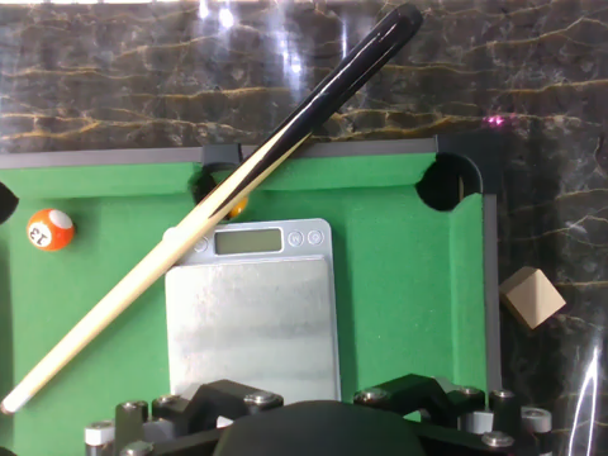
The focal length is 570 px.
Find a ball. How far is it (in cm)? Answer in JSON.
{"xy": [50, 228], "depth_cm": 34.4}
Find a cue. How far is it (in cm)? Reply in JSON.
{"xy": [393, 32], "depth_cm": 32.8}
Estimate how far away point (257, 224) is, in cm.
35.7
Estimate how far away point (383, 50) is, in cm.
33.0
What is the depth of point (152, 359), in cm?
36.5
